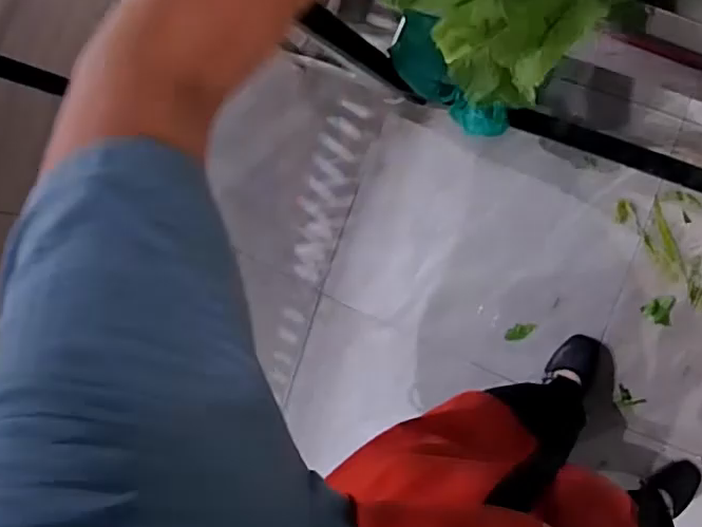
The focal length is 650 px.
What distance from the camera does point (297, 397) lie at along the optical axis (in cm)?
135.0

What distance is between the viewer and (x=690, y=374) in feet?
3.574

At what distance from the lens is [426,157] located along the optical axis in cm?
133.8

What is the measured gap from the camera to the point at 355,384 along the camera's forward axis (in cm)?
132.2

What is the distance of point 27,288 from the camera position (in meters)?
0.198

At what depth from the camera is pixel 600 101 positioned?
117.1cm

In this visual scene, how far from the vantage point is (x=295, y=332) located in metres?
1.380

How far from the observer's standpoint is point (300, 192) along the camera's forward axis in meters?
1.441

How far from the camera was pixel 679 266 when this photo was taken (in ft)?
3.634

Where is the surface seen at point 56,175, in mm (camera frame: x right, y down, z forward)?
(-115, -31, 228)
